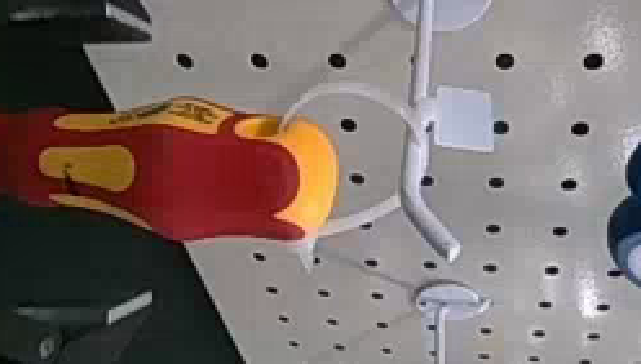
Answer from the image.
What distance separates the spot at pixel [9, 171] from the camera?
13.8 centimeters
How far apart, point to point, are the spot at pixel [76, 264] and the spot at pixel [24, 241]?
3.1 centimeters
Who is nearer to the camera, the spot at pixel [140, 78] or the spot at pixel [613, 249]?
the spot at pixel [613, 249]
How far from the camera would you say the spot at pixel [469, 132] is?
11.9 centimeters
Give me the depth of the spot at pixel [76, 264].
36.8 centimeters
